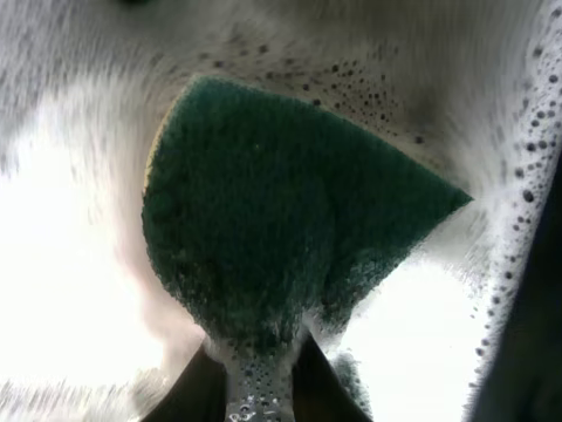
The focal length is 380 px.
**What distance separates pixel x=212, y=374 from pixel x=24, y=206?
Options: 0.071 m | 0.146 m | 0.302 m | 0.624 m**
0.071 m

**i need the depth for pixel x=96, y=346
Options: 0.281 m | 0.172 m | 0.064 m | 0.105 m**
0.105 m

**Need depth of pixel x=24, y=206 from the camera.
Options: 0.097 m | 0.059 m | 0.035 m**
0.097 m

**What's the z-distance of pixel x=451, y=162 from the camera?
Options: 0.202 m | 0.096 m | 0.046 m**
0.096 m

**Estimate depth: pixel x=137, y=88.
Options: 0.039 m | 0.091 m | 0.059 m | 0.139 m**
0.091 m

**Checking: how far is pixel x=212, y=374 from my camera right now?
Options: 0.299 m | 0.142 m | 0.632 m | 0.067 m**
0.067 m

